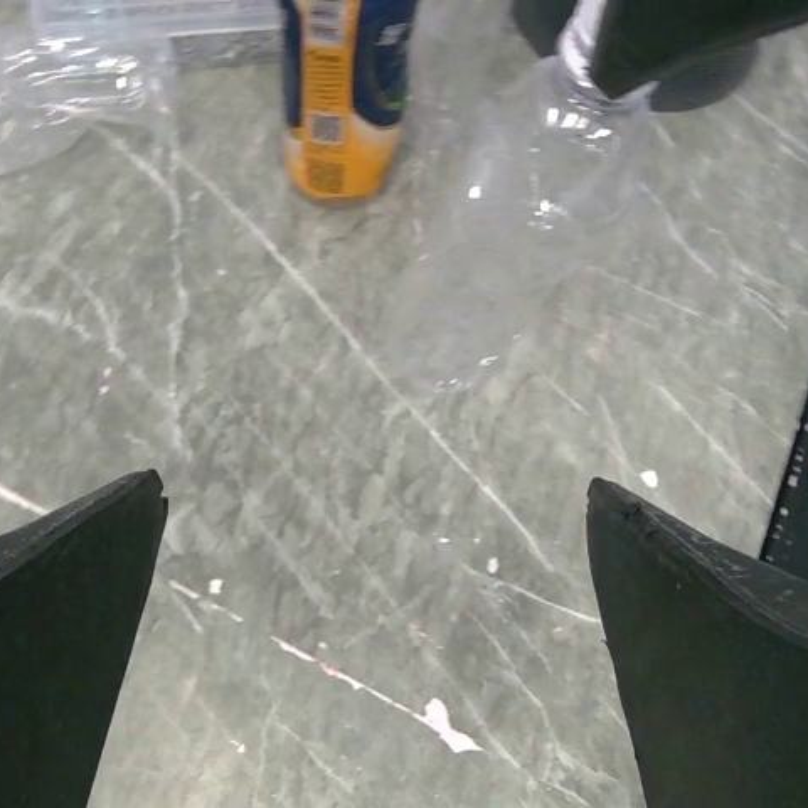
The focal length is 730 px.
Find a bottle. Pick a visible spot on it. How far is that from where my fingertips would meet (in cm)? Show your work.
Where the fingertips would meet: pixel (374, 494), depth ≈ 14.9 cm
Bottle: pixel (349, 34), depth ≈ 33.2 cm
Forward = object depth − fingertip depth = 33.2 − 14.9 = 18.3 cm
Right of the fingertips ≈ -1.9 cm
Down from the fingertips ≈ -18.9 cm
Total distance = √(forward² + right² + down²) = √(18.3² + (-1.9)² + (-18.9)²) = 26.4 cm
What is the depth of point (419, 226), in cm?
45.2
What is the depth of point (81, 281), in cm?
40.8
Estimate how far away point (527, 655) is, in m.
0.371
